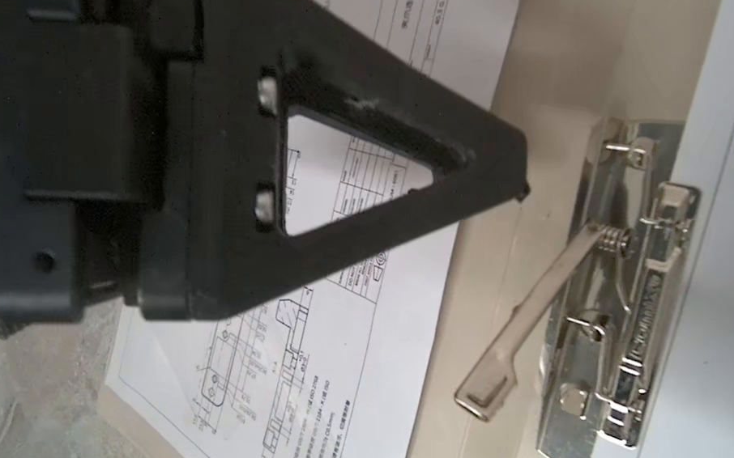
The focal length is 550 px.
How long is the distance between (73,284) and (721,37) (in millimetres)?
171

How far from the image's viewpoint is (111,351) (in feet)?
1.143

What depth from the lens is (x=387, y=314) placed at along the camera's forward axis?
21.7 centimetres

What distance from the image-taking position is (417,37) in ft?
0.714

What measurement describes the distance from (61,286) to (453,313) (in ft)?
0.446

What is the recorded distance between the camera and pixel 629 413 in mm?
160

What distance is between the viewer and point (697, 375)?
5.87 inches

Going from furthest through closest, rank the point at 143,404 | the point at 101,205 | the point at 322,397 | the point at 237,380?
the point at 143,404 → the point at 237,380 → the point at 322,397 → the point at 101,205

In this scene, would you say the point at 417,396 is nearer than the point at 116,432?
Yes

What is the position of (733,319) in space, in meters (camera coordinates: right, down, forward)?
(0.100, 0.023, 0.145)

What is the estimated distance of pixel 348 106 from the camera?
0.434 ft

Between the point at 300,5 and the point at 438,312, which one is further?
the point at 438,312

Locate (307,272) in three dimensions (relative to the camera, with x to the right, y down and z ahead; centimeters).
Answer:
(-1.3, 0.9, 12.3)

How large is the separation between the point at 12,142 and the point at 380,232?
0.074m

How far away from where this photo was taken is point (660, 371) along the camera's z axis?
0.508 ft

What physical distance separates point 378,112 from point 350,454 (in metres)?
0.146

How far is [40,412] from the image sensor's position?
408 mm
